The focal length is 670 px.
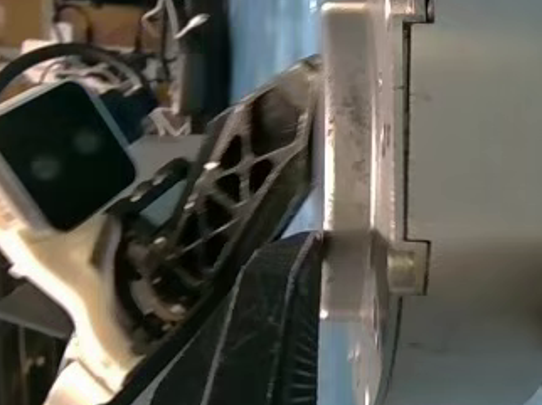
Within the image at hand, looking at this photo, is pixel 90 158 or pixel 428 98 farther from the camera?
pixel 90 158

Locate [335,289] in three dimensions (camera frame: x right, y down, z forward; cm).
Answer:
(1.0, 1.3, 9.9)

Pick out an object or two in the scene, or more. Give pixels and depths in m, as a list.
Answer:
- motor housing [488,155]: 0.078 m

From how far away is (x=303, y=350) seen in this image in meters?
0.074

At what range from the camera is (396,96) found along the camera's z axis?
0.261 ft

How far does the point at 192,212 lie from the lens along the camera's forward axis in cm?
17.8

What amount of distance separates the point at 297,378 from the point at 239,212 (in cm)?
9.6

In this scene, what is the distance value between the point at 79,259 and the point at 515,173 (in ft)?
0.495

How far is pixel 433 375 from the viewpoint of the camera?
0.091m

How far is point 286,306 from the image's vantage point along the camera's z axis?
0.073 meters

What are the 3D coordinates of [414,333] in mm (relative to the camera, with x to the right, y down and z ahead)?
(19, 17, 86)

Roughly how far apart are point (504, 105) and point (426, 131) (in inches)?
0.41

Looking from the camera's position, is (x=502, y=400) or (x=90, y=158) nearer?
(x=502, y=400)

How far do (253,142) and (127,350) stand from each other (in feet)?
0.272

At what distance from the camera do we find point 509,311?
83 mm

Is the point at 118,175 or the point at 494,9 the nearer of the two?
the point at 494,9

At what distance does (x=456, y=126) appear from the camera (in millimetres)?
79

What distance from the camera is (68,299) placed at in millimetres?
201
